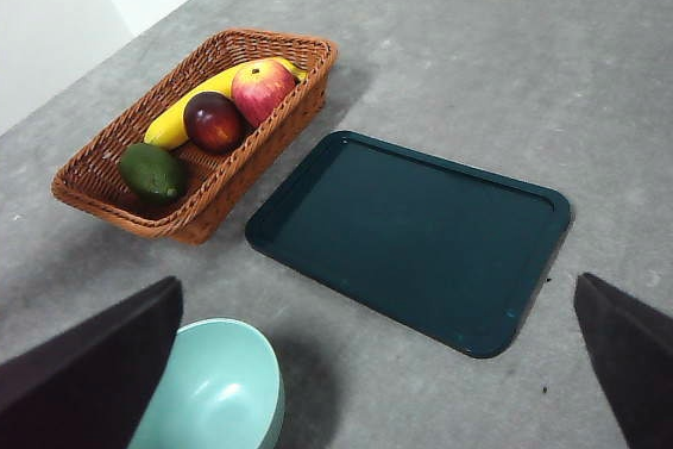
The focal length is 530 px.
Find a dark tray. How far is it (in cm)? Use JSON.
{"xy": [410, 237], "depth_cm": 47.2}
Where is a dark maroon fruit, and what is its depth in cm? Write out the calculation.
Position in the image: (213, 122)
Edge pixels: (189, 140), (235, 107)
Size in the image = √((235 − 189)² + (140 − 107)²) = 57 px
Real size ≈ 5.9 cm
Depth = focal length × real size / size in the image = 530 × 5.9 / 57 = 54.9 cm
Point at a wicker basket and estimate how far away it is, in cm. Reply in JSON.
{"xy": [295, 116], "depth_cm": 58.6}
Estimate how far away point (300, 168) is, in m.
0.56
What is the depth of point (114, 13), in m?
1.25
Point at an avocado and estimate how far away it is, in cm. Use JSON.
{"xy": [155, 172], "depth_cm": 54.5}
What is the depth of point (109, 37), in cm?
123.7
